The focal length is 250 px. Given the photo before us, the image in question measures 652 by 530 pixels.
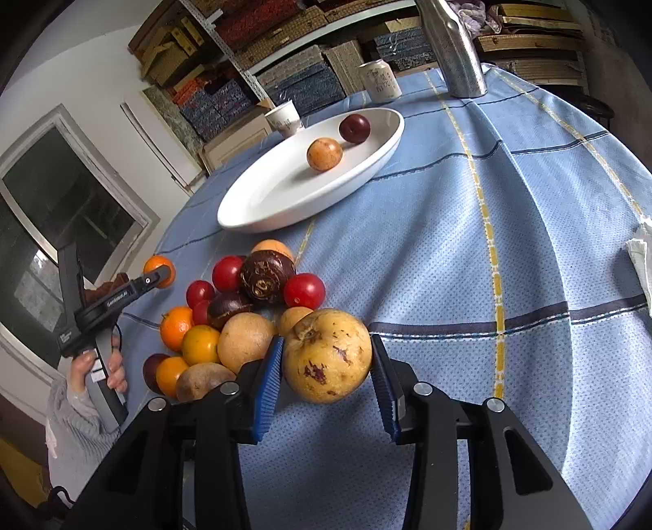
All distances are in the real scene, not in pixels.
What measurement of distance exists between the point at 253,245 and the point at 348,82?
1.260 m

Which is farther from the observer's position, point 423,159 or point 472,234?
point 423,159

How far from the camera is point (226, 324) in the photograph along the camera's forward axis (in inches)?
6.16

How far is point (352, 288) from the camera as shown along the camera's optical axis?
6.41 inches

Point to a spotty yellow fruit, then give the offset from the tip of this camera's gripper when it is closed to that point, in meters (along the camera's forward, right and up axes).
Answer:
(328, 354), offset (-0.035, -0.001, 0.007)

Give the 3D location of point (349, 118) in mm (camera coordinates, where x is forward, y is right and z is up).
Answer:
(264, 26, 196)

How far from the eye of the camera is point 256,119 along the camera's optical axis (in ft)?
3.814

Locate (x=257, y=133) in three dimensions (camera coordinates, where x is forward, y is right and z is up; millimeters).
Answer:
(1227, -403, 830)

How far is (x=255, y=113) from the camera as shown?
1154 millimetres

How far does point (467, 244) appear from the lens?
0.135 m

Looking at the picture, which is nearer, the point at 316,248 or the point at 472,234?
the point at 472,234

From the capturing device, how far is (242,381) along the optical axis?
81 millimetres

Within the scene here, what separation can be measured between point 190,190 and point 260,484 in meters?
1.734

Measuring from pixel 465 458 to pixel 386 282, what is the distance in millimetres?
109

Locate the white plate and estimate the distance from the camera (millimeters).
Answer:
(253, 203), 321 millimeters

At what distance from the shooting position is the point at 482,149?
7.04 inches

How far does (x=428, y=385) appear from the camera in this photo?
74mm

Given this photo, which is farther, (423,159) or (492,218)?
(423,159)

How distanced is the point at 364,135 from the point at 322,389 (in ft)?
0.939
